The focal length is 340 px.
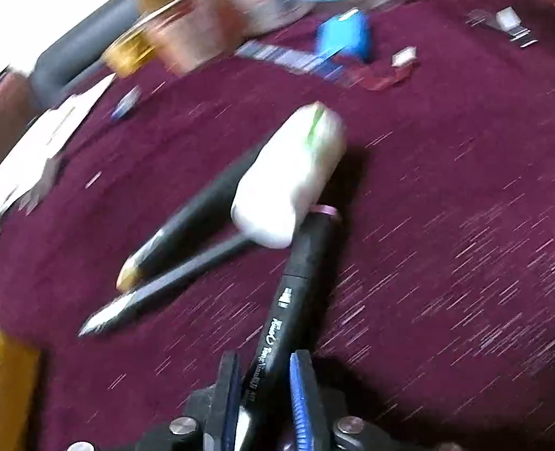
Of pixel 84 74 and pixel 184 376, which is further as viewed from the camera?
pixel 84 74

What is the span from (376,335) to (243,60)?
25.9 cm

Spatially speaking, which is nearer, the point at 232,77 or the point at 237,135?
the point at 237,135

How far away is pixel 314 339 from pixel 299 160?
7.4cm

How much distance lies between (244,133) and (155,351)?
0.144 m

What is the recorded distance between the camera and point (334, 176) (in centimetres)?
16.6

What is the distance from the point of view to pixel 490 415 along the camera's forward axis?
0.084 metres

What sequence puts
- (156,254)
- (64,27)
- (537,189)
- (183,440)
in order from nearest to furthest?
(183,440) < (537,189) < (156,254) < (64,27)

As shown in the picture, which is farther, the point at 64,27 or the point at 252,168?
the point at 64,27

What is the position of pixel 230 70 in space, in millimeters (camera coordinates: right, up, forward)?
(-40, 141, 277)

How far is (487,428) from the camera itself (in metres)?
0.082

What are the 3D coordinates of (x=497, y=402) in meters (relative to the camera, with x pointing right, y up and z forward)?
(0.078, -0.057, 0.085)

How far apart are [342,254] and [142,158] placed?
19.0 cm

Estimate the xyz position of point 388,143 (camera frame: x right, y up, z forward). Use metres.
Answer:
(0.058, 0.044, 0.165)

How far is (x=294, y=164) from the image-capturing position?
14.0 cm

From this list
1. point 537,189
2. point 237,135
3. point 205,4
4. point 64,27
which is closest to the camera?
point 537,189

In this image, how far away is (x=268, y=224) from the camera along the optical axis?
0.141 m

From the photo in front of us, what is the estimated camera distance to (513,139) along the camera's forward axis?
13.8 centimetres

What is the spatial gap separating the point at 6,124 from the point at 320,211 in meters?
1.789

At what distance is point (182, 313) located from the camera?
6.11 inches

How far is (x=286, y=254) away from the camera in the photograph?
0.497 ft

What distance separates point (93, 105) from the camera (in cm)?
41.4

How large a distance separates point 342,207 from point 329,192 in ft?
0.039
